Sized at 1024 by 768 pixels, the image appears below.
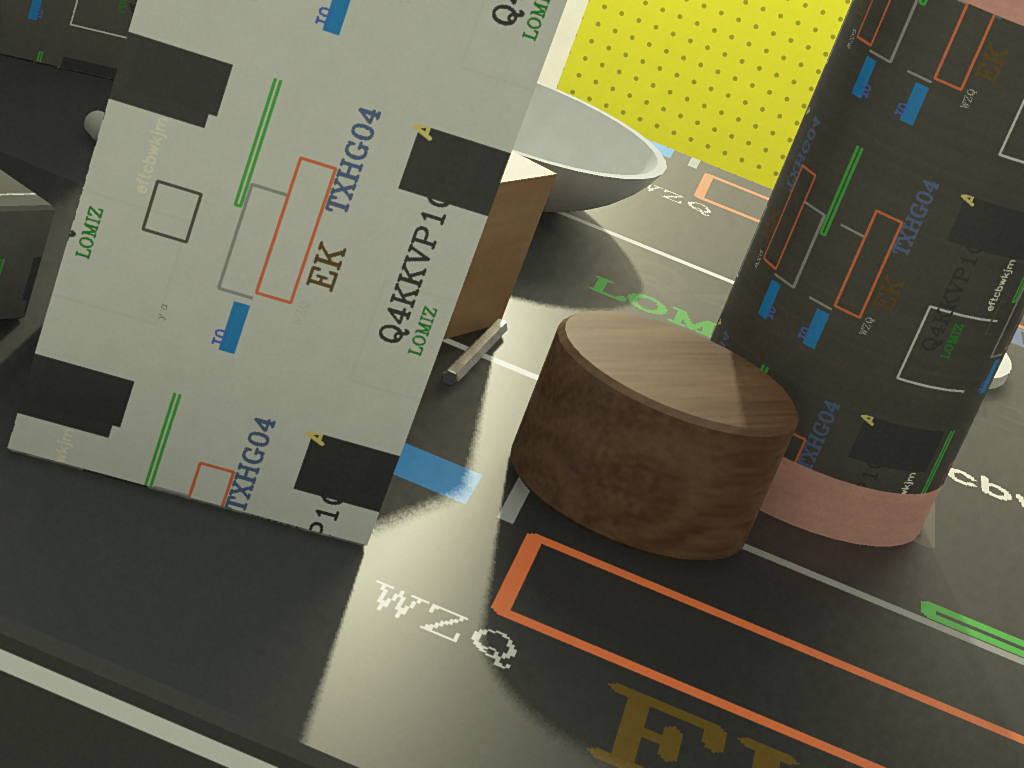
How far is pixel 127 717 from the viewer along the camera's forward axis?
13.40 inches

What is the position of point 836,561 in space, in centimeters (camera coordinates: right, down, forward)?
(7.6, 4.2, 48.7)

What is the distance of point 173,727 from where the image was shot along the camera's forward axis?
339 mm

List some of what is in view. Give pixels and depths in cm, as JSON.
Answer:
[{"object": "cylinder", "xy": [652, 436], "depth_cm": 44.2}]

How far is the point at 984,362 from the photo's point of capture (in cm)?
49.2

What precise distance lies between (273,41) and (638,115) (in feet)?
7.812

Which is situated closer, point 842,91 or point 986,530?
point 842,91

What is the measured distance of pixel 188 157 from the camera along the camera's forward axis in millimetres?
374

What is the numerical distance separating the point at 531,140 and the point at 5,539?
377mm

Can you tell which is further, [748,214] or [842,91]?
[748,214]

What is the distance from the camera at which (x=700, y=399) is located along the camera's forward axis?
1.481 feet

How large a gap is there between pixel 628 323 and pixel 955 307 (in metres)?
0.076

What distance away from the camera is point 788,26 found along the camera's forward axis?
104.30 inches

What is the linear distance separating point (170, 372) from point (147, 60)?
60mm

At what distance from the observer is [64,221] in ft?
1.683

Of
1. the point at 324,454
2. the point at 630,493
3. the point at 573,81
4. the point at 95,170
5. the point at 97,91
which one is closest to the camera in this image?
the point at 95,170

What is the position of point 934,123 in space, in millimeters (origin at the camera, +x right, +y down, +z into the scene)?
(95, -58, 464)

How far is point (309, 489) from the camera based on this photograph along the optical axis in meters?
0.402
